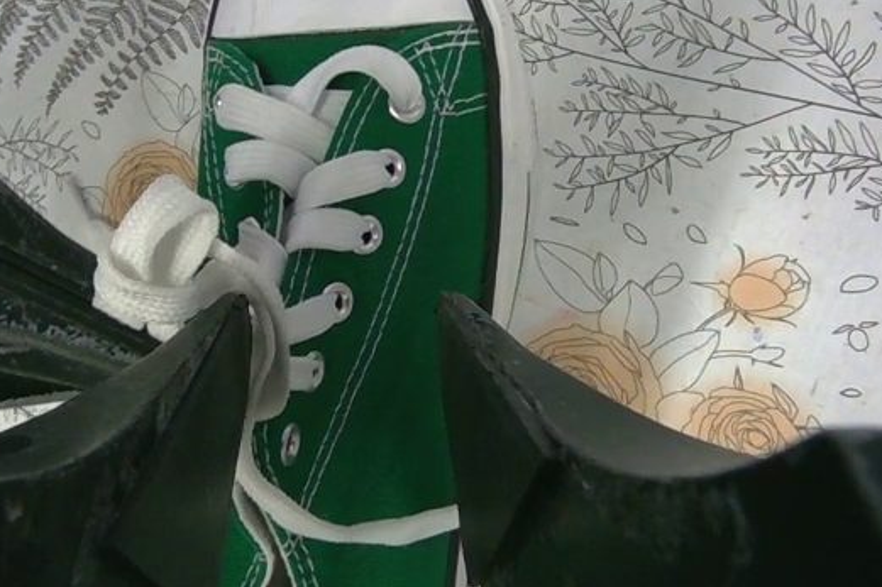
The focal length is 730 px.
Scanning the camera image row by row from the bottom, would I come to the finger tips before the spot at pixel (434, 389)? Nope.
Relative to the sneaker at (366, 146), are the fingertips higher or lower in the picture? Lower.
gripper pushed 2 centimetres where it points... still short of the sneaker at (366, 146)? Yep.
